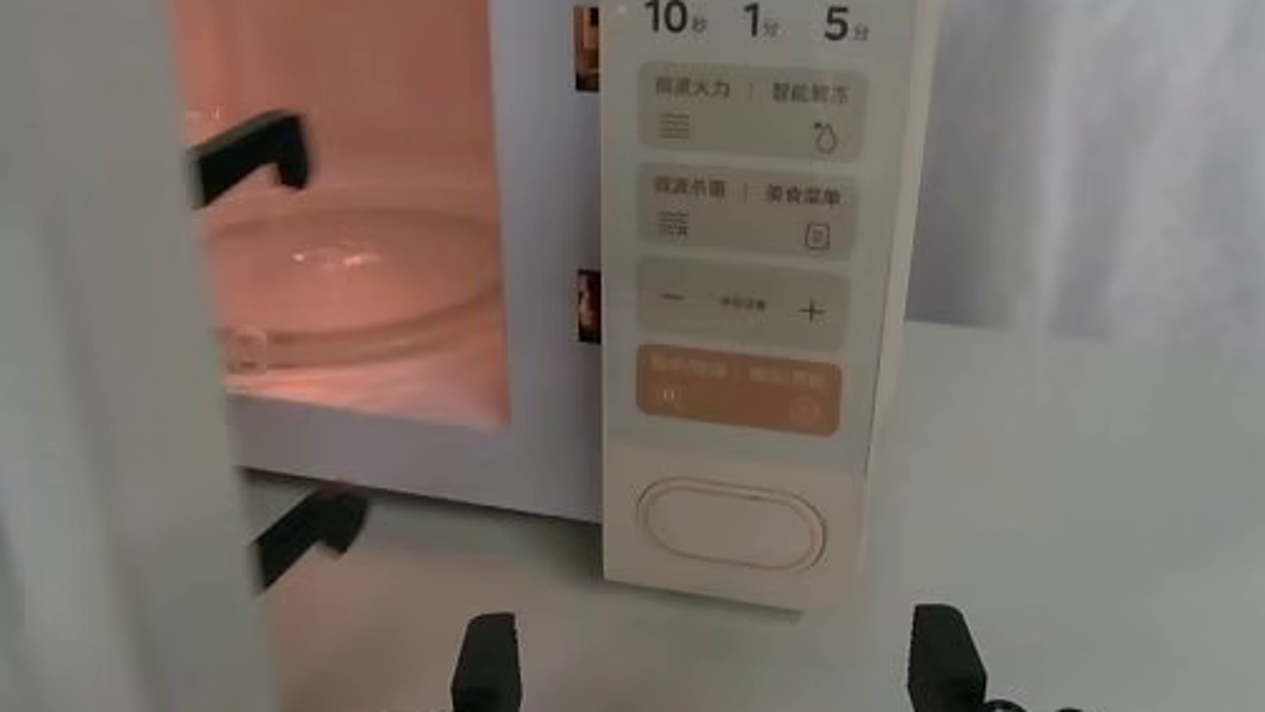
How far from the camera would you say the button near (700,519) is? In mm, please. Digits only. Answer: 302
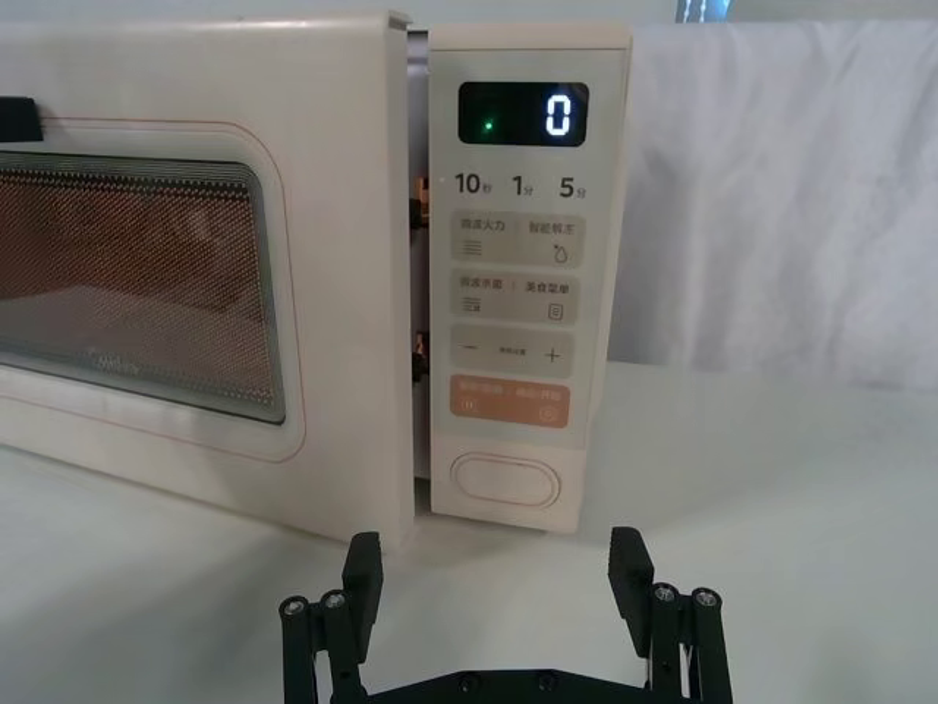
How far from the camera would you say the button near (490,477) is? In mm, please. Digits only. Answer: 301
